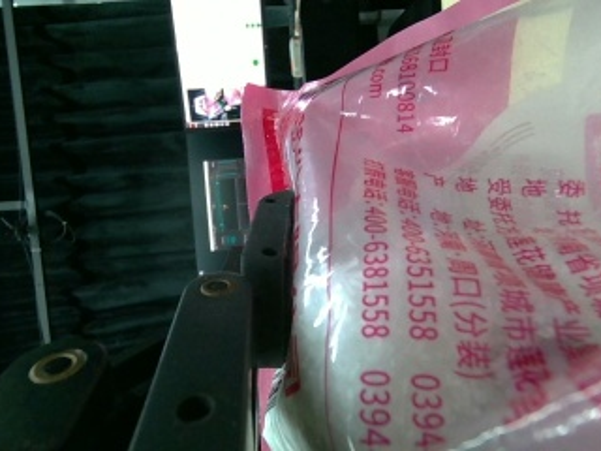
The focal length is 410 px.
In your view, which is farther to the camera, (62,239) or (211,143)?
(62,239)

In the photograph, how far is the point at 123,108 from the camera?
2589 mm

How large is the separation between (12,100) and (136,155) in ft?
2.774

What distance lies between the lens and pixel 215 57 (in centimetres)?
213.3

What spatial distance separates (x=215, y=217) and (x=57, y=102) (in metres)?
1.363

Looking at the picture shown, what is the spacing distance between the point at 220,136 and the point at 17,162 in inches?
55.59

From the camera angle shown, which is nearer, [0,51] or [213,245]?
[213,245]

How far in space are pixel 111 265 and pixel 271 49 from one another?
1.620m

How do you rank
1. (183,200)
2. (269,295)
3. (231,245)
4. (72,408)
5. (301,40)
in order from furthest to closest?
(183,200)
(231,245)
(301,40)
(269,295)
(72,408)

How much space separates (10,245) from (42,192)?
1.259ft

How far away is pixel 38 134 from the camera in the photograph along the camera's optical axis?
102.34 inches

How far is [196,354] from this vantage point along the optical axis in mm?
61

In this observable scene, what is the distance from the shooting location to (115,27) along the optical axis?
2.593 metres

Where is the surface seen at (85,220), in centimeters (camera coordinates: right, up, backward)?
(-134.1, 2.9, -259.4)

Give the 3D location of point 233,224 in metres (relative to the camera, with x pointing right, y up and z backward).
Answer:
(-0.346, 0.005, -2.149)

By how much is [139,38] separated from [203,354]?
296.3cm

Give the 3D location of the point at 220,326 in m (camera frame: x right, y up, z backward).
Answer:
(-0.013, -0.016, -0.067)

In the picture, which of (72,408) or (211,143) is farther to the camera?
(211,143)

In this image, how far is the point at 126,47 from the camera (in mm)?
2589

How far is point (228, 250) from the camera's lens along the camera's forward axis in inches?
84.16

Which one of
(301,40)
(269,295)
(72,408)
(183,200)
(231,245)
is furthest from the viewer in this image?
(183,200)

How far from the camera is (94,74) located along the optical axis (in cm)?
260.2

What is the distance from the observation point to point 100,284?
2.586 metres
